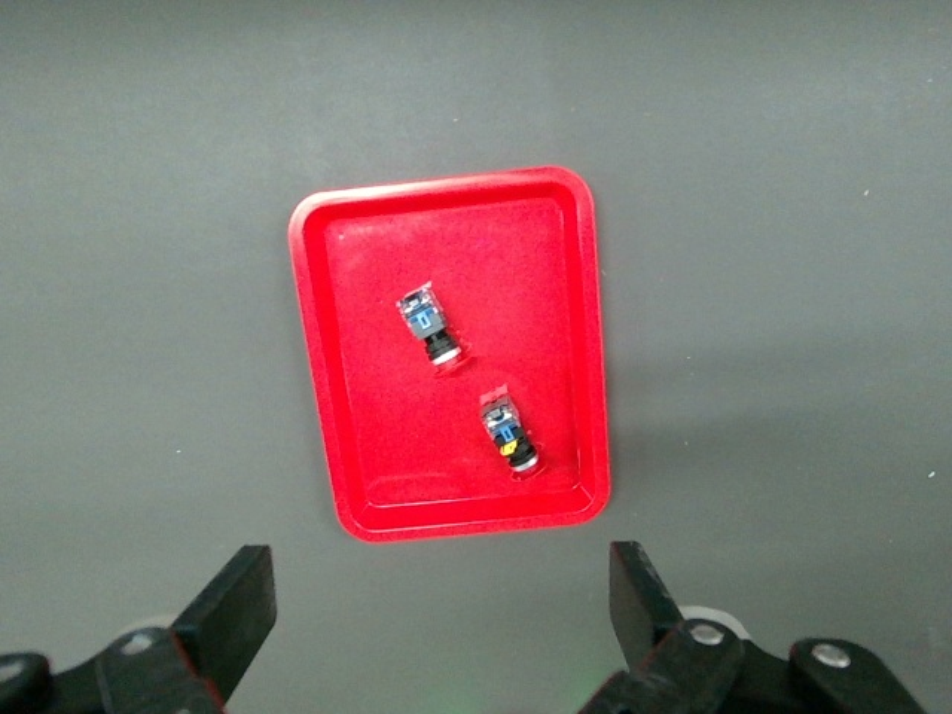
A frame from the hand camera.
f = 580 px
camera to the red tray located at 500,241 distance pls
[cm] Roughly 52.2cm.
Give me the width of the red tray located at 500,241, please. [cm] Close to 26.6cm.
